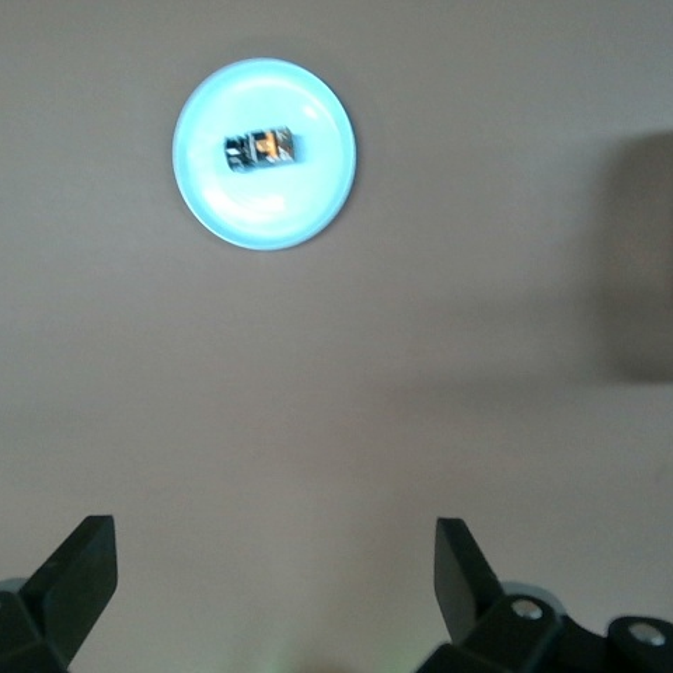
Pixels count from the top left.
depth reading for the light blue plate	57.0 cm
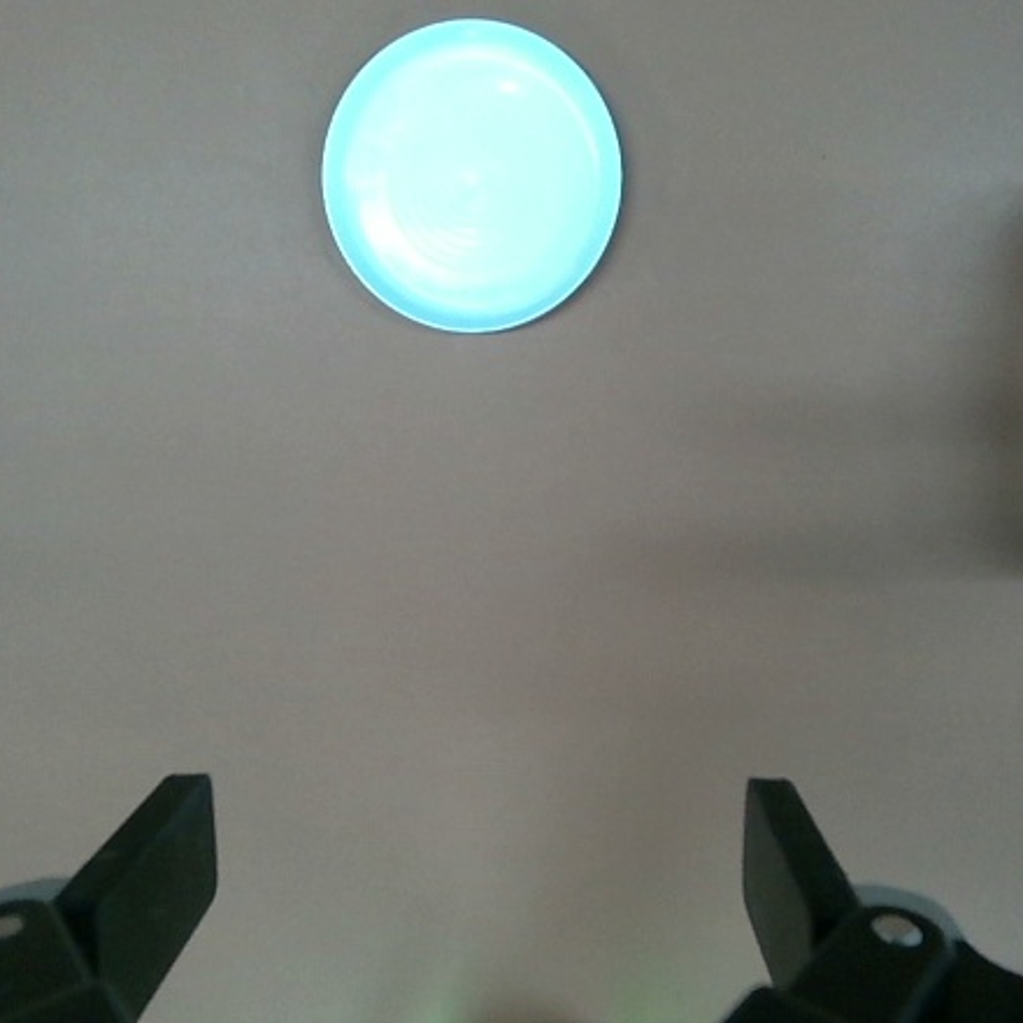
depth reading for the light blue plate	56.2 cm
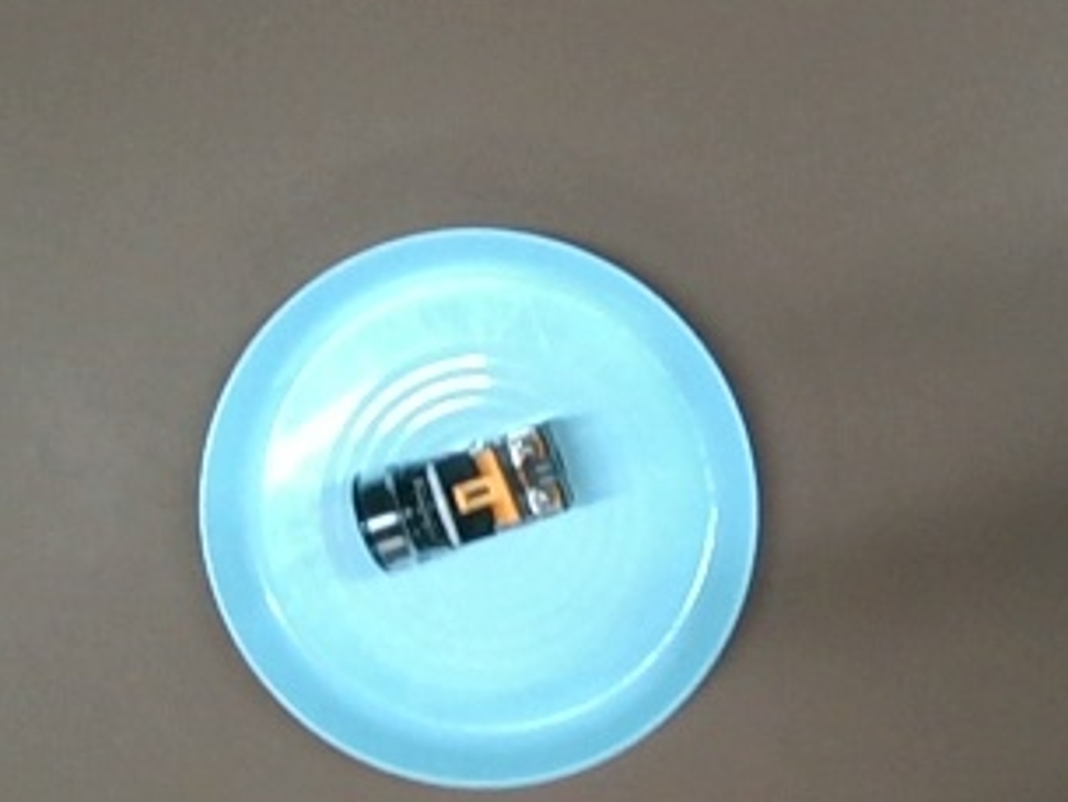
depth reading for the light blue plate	46.9 cm
